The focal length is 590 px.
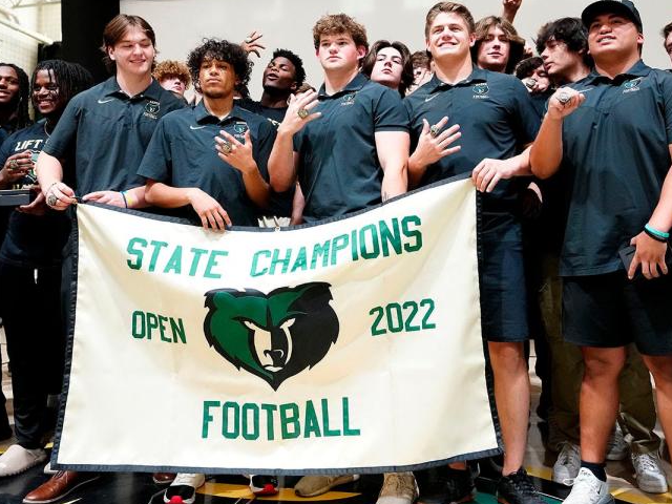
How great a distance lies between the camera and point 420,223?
88.9 inches

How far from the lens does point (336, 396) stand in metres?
2.31

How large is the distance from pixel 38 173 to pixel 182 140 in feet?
2.29

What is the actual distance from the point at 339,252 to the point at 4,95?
2.53 meters

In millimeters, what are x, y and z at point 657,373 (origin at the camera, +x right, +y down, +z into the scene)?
(1205, 453, 2195)

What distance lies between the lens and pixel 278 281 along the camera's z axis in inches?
93.6

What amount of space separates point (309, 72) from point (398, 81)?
3.00 m

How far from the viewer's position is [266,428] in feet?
7.72

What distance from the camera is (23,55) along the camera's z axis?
48.8 ft

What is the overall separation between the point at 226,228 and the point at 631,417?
2146 millimetres

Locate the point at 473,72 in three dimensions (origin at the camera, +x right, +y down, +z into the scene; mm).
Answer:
(588, -768, 2508)

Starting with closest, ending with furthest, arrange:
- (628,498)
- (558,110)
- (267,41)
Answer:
(558,110) → (628,498) → (267,41)

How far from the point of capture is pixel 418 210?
2260 mm

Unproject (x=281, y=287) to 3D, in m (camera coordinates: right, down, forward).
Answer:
(-0.22, 0.14, 2.37)

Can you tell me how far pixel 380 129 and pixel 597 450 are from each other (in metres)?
1.54

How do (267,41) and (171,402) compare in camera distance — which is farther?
(267,41)

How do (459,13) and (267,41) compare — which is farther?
(267,41)

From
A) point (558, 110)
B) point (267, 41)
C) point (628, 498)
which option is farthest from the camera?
point (267, 41)

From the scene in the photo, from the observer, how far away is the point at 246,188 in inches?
101

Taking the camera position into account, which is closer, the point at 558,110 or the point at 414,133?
the point at 558,110

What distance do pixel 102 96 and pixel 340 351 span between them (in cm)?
165

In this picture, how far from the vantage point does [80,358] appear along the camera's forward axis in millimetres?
2481

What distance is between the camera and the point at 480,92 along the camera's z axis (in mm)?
2437
